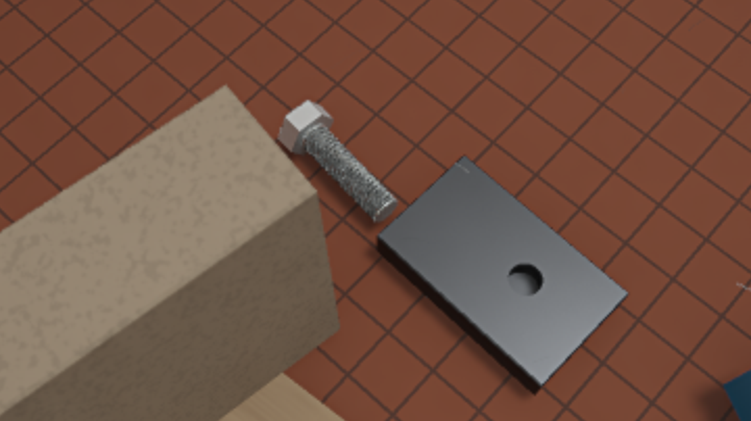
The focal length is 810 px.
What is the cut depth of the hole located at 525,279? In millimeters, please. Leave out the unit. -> 8
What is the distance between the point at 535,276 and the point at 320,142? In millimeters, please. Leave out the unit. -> 78
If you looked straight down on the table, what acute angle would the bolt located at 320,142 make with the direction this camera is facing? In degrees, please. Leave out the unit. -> 40
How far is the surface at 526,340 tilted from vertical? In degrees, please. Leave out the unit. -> 90
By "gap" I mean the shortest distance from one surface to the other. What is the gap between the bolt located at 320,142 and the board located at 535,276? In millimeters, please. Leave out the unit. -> 4
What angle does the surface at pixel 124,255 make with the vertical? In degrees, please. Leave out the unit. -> 90
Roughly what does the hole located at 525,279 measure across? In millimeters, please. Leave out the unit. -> 10
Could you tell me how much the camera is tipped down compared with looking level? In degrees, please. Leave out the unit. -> 65
